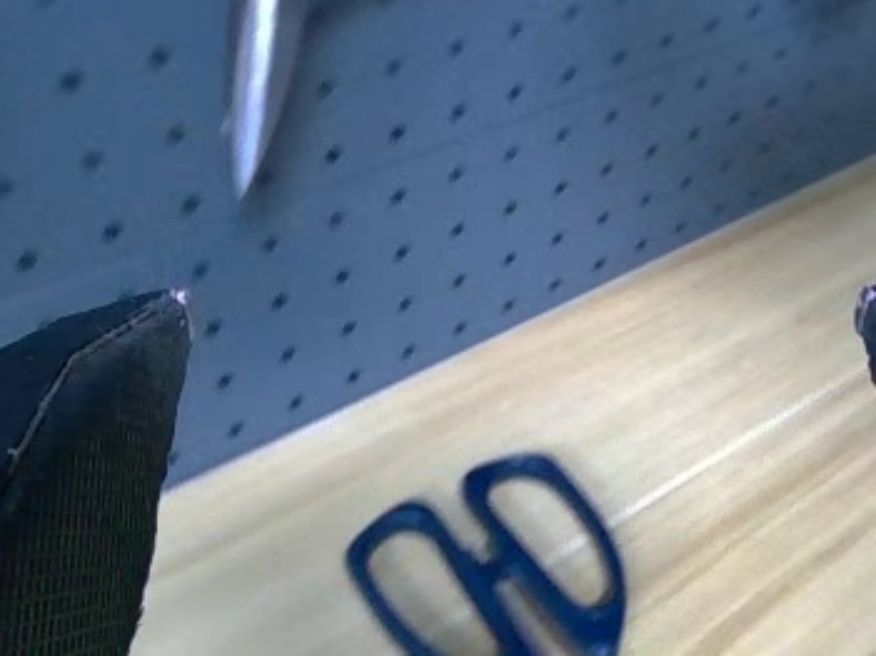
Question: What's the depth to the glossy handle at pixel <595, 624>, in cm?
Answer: I'd say 29.6 cm.

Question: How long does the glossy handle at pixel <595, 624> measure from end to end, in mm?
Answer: That's around 73 mm.

